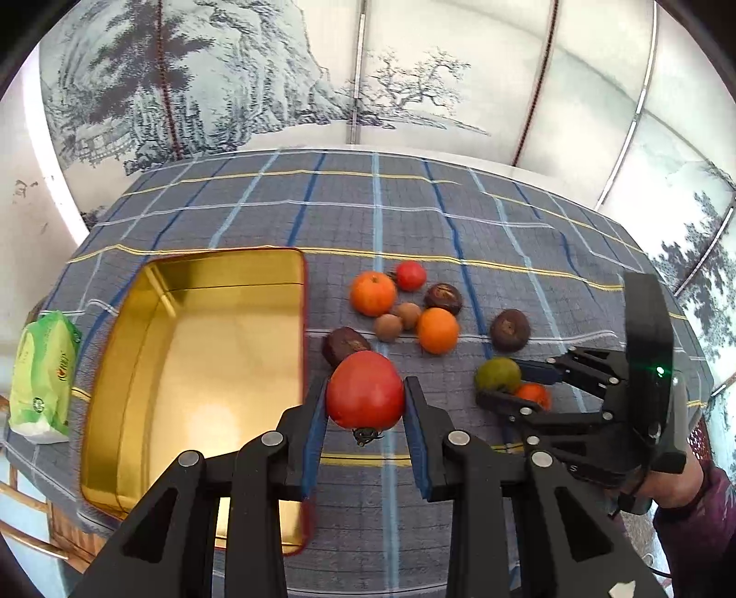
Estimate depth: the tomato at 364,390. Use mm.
99 mm
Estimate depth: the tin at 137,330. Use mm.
212 mm
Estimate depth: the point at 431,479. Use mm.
66 mm
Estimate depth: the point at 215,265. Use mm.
248 mm
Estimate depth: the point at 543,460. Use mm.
62 mm
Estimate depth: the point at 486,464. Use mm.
65 mm
